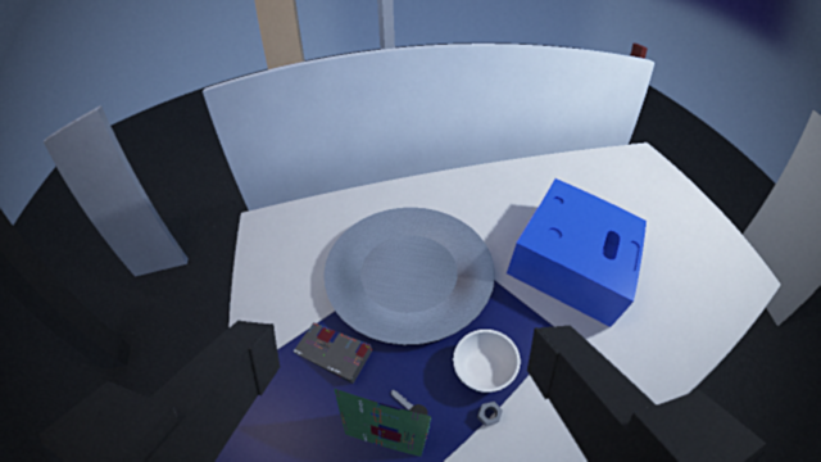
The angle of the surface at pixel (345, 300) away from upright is 75 degrees.
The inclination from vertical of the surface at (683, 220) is 90 degrees.
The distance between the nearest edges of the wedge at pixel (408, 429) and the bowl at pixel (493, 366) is 6.9 centimeters.
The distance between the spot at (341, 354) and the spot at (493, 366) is 19.5 centimeters.
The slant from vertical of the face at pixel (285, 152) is 0 degrees.
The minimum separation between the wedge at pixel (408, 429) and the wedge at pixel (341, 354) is 3.7 centimeters.
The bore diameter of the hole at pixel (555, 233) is 2.3 centimeters.
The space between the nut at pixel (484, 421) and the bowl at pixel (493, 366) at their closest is 1.3 centimeters.
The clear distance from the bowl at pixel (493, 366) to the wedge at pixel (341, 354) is 10.6 centimeters.
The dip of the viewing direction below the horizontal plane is 46 degrees.
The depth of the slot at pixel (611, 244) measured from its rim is 2.6 centimeters.
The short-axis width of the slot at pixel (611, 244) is 2.5 centimeters.
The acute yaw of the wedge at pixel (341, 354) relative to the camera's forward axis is 64 degrees.
